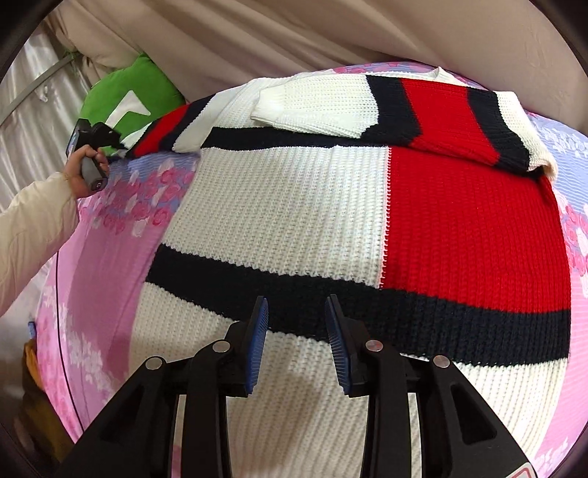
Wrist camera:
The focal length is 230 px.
Input: Tell me the distance between the camera and pixel x=100, y=253. Answer in centimetres.
Output: 29.5
Input: What depth would a depth sensor at the camera report for pixel x=168, y=385? Answer in centimetres.
Output: 6.3
Input: What's the distance to pixel x=282, y=266 from the camera position? Answer in centimetres.
Output: 19.0
Input: Quick sanity check: pixel x=434, y=249 more than 13 cm out from the camera? Reply YES or NO.
Output: YES
Input: How far does pixel x=346, y=231 lie from the point of view of this shot? Answer in centimetres.
Output: 18.8
Input: quick q: pixel x=262, y=257 farther from cam than pixel x=359, y=298? Reply YES or NO.
Output: YES
